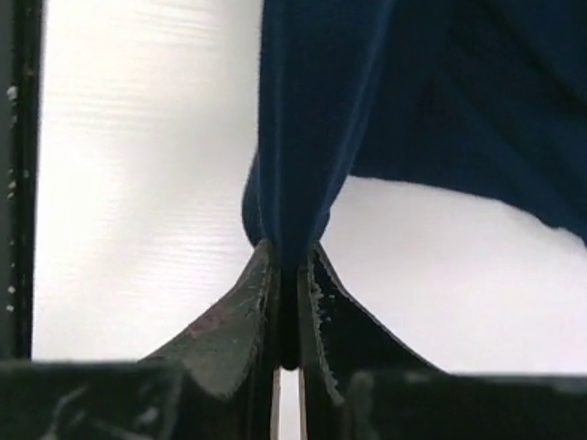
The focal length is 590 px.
The camera sees the spot at pixel <123, 276> at a depth of 12.4 inches.
From the lens, the spot at pixel <105, 81> is about 11.3 inches away.
The cloth @ <429, 5> sits 11.4 inches from the camera.
